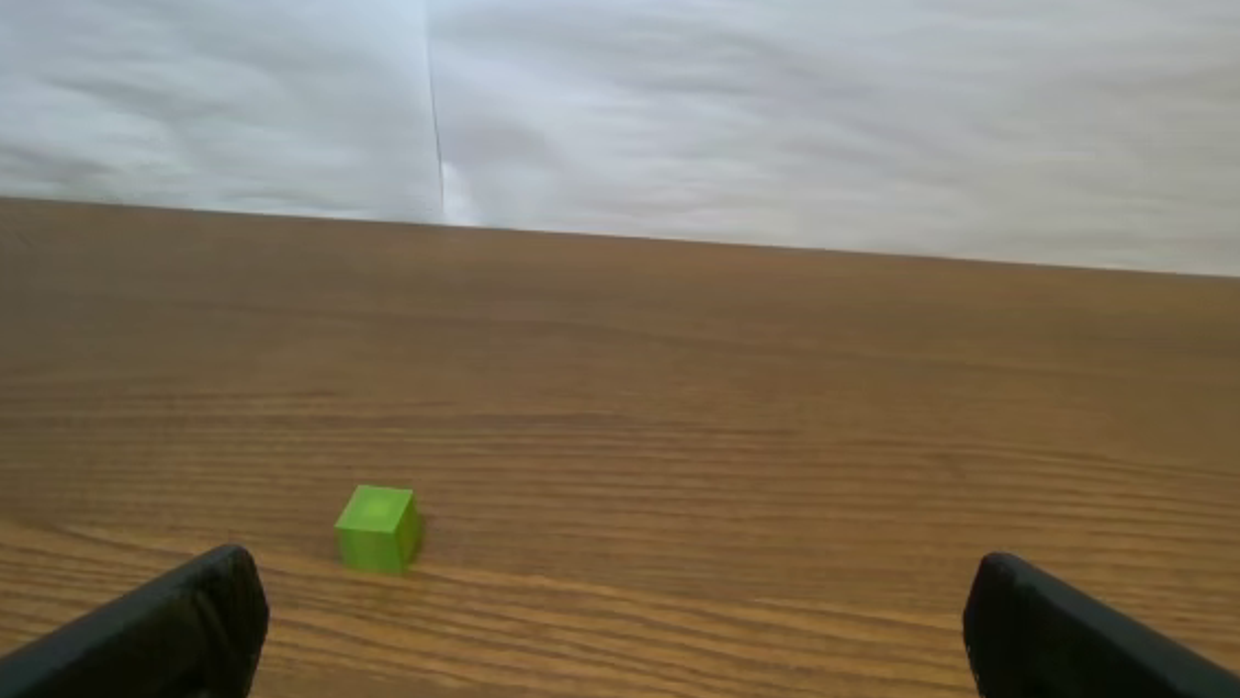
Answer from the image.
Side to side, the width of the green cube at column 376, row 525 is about 1.4 in.
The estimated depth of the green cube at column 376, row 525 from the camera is 12.1 in.
